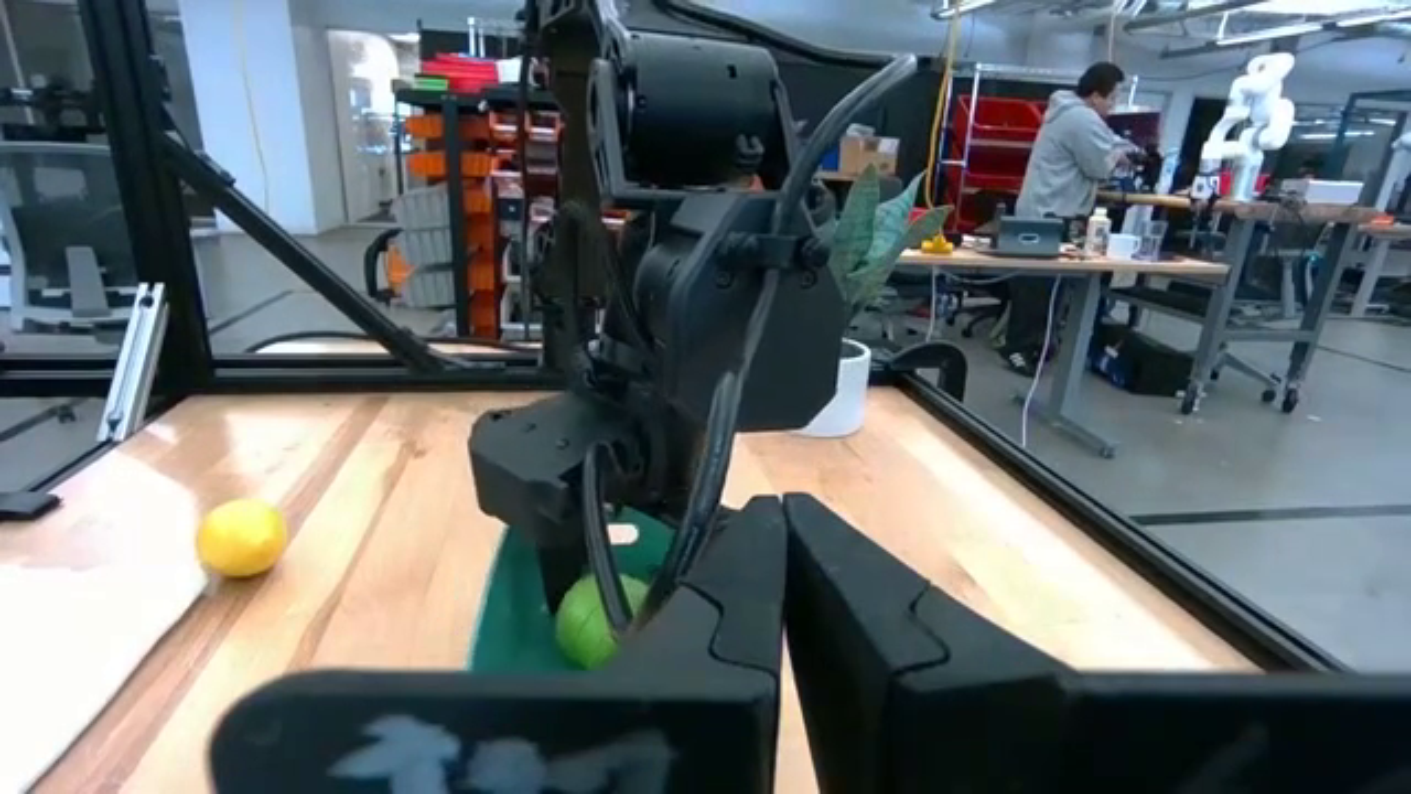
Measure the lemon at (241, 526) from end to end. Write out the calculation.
Actual size ≈ 4.3 cm
Opposite edges: (241, 499), (241, 576)
Apparent size = 576 - 499 = 77 px
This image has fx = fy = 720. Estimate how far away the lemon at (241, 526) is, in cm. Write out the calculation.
Depth = focal length × actual size / apparent size = 720 × 4.3 / 77 = 40.2 cm
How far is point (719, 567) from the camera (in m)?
0.08
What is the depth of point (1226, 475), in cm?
263.9
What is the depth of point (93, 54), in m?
0.54
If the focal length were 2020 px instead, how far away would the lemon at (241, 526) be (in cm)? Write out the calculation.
Depth = focal length × actual size / apparent size = 2020 × 4.3 / 77 = 112.8 cm
